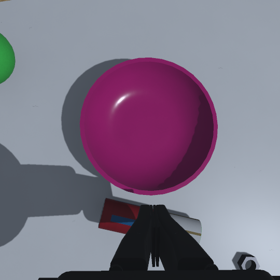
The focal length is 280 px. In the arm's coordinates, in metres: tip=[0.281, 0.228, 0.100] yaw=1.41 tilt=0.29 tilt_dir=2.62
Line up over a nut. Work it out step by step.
Nut: pixel (245, 259)
Spot straight below the gripper: (146, 215)
Offset right in the picture ≈ 0.077 m
Offset up in the picture ≈ -0.036 m
Picture right, in the arm's axes = (cos(yaw), sin(yaw)) = (cos(1.41), sin(1.41)) = (0.160, 0.987)
Picture up, in the arm's axes = (-sin(yaw), cos(yaw)) = (-0.987, 0.160)
Move = offset right * picture right + offset up * picture up = 0.077 * (0.160, 0.987) + (-0.036) * (-0.987, 0.160) = (0.048, 0.070) m
Target = tip + move = (0.281, 0.228) + (0.048, 0.070) = (0.329, 0.298) m
Distance to move = sqrt(0.048^2 + 0.070^2) = 0.085 m
Lined up before moving (within 0.02 m)? 0.085 >= 0.02, so no
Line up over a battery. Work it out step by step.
Battery: pixel (128, 213)
Spot straight below the gripper: (146, 215)
Offset right in the picture ≈ -0.012 m
Offset up in the picture ≈ 0.001 m
Picture right, in the arm's axes = (cos(yaw), sin(yaw)) = (cos(1.41), sin(1.41)) = (0.160, 0.987)
Picture up, in the arm's axes = (-sin(yaw), cos(yaw)) = (-0.987, 0.160)
Move = offset right * picture right + offset up * picture up = -0.012 * (0.160, 0.987) + 0.001 * (-0.987, 0.160) = (-0.003, -0.012) m
Target = tip + move = (0.281, 0.228) + (-0.003, -0.012) = (0.278, 0.216) m
Distance to move = sqrt((-0.003)^2 + (-0.012)^2) = 0.012 m
Lined up before moving (within 0.02 m)? 0.012 < 0.02, so yes
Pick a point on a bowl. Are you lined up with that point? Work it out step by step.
Bowl: pixel (148, 126)
Spot straight below the gripper: (146, 215)
Offset right in the picture ≈ 0.004 m
Offset up in the picture ≈ 0.063 m
Picture right, in the arm's axes = (cos(yaw), sin(yaw)) = (cos(1.41), sin(1.41)) = (0.160, 0.987)
Picture up, in the arm's axes = (-sin(yaw), cos(yaw)) = (-0.987, 0.160)
Move = offset right * picture right + offset up * picture up = 0.004 * (0.160, 0.987) + 0.063 * (-0.987, 0.160) = (-0.062, 0.014) m
Target = tip + move = (0.281, 0.228) + (-0.062, 0.014) = (0.219, 0.242) m
Distance to move = sqrt((-0.062)^2 + 0.014^2) = 0.064 m
Lined up (within 0.02 m)? 0.064 >= 0.02, so no
